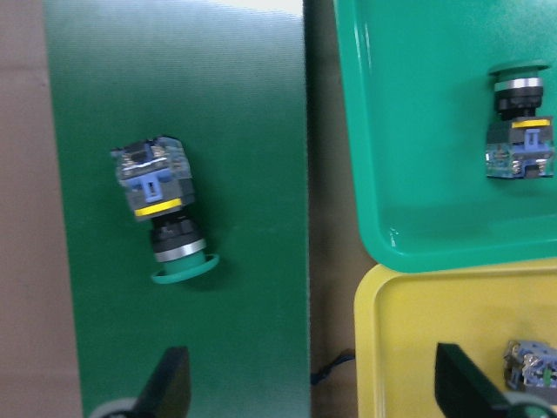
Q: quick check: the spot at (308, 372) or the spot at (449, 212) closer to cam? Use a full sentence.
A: Between the spot at (308, 372) and the spot at (449, 212), the one that comes first in depth is the spot at (308, 372).
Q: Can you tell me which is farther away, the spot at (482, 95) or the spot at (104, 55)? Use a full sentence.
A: Ranking the spot at (482, 95) and the spot at (104, 55) by depth, the farther comes out as the spot at (482, 95).
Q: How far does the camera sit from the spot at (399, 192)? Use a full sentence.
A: The camera is separated from the spot at (399, 192) by 11.9 inches.
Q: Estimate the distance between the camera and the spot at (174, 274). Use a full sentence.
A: The spot at (174, 274) is at a depth of 8.8 inches.
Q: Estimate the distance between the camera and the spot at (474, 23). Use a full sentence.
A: The spot at (474, 23) lies at roughly 11.3 inches from the camera.
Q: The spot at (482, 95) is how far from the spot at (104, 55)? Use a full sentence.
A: The spot at (104, 55) and the spot at (482, 95) sit about 10.0 inches from each other.
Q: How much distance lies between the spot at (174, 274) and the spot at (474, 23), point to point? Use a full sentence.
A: distance from the spot at (174, 274) to the spot at (474, 23) is roughly 10.5 inches
